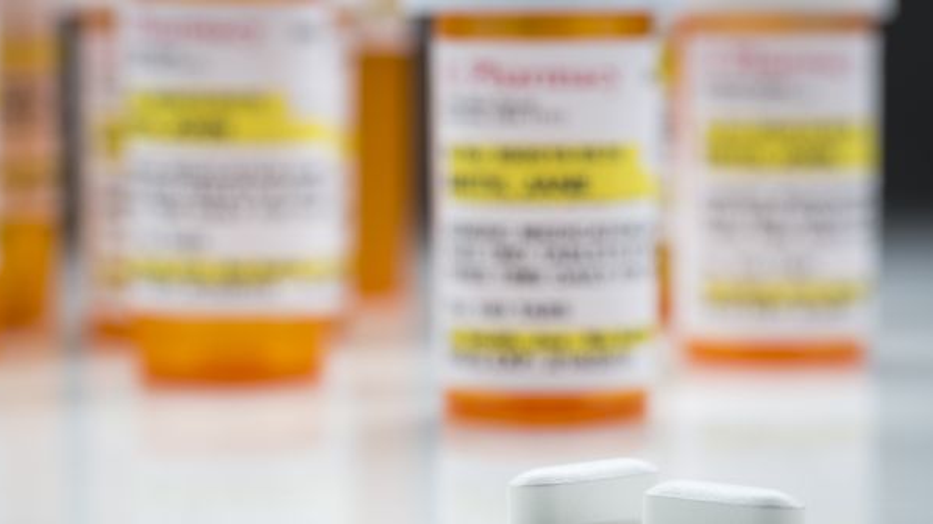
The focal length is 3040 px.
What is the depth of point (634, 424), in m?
0.44
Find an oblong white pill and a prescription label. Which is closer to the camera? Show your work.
Oblong white pill: at (724, 521), depth ≈ 35.0 cm
Prescription label: at (545, 214), depth ≈ 43.0 cm
Depths: 35.0 < 43.0
Answer: oblong white pill
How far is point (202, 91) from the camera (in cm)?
46.8
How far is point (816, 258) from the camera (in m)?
0.49
